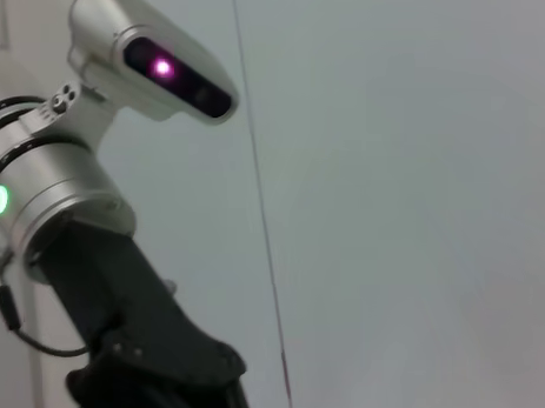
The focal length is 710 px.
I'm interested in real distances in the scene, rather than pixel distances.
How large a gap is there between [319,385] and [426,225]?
20.7 cm

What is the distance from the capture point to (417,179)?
1.873 ft

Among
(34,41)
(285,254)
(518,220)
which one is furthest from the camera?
(34,41)

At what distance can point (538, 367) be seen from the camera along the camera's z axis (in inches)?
19.69

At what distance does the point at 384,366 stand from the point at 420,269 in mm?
97

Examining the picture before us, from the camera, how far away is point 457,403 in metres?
0.556

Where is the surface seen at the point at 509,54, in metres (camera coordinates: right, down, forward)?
(0.166, -0.105, 0.501)

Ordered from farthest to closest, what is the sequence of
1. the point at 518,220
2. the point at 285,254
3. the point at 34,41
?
the point at 34,41, the point at 285,254, the point at 518,220

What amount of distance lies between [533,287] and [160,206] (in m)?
0.511

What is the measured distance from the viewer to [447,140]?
0.545m

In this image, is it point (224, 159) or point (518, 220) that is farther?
point (224, 159)

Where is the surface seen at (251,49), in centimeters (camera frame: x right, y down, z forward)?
(-2.2, -15.8, 72.6)

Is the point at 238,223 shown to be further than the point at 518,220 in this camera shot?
Yes

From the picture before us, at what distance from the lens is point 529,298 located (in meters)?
0.502

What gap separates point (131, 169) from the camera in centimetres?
94.5

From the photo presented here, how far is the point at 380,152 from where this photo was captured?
59.9 cm

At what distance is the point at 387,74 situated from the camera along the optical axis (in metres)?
0.588

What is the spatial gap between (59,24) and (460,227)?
77.3 centimetres

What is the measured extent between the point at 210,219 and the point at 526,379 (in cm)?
40.4

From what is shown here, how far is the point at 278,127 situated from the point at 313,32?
0.101 m

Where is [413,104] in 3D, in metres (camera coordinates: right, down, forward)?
(0.113, -0.080, 0.569)

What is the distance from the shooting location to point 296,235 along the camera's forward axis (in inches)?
27.20

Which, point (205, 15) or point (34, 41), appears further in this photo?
point (34, 41)
